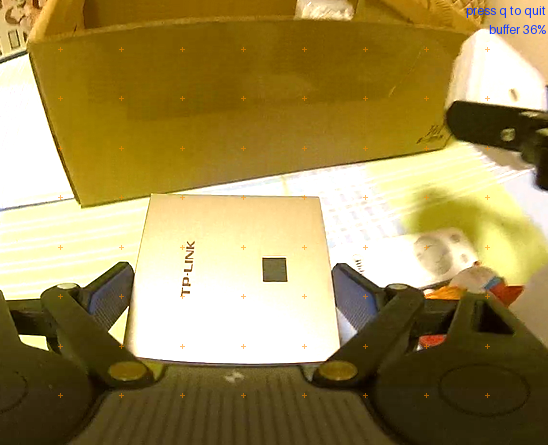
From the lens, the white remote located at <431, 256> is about 9 inches away.
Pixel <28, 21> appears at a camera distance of 12 inches.
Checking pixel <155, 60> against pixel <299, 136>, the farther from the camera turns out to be pixel <299, 136>.
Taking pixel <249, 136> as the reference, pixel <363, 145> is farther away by 2 inches.
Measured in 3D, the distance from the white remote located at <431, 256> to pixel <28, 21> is 19 inches.
